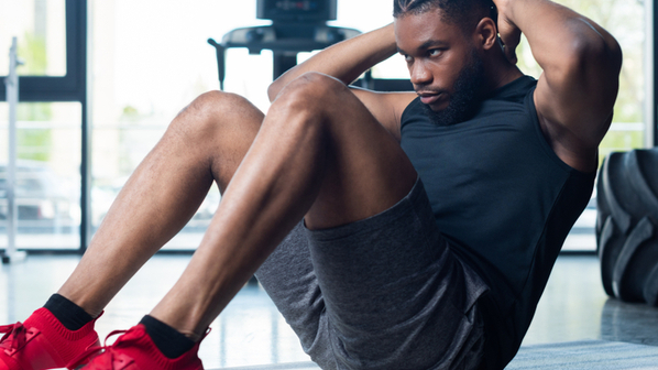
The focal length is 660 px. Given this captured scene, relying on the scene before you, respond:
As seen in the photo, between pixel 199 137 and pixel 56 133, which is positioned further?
pixel 56 133

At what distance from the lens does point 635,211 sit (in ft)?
7.07

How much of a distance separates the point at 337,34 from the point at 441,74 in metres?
1.89

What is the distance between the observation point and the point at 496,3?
45.4 inches

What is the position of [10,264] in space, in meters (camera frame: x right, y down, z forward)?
(-1.63, 0.41, 3.34)

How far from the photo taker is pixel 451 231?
1.01 meters

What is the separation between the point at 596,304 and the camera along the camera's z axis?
219 cm

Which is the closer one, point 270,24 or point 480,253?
point 480,253

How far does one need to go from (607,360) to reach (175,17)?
10.8 ft

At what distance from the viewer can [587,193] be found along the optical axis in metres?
1.01

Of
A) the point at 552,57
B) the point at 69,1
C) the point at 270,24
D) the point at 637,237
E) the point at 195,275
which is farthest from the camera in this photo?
the point at 69,1

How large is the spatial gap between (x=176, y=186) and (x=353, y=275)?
0.31m

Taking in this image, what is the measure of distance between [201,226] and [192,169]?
310cm

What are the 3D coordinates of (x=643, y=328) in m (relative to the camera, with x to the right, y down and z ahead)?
(0.82, 0.38, 1.73)

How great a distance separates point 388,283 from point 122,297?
159 centimetres

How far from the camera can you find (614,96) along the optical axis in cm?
99

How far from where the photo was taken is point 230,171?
3.28 ft

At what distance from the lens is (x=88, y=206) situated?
153 inches

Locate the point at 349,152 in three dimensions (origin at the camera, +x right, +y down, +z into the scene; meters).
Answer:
(0.03, -0.04, 0.83)

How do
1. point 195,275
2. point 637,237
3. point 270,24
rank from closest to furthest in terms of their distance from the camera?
point 195,275
point 637,237
point 270,24

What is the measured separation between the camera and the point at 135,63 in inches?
154

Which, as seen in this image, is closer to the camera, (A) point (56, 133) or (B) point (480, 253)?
(B) point (480, 253)

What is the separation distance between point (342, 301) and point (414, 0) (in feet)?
1.74
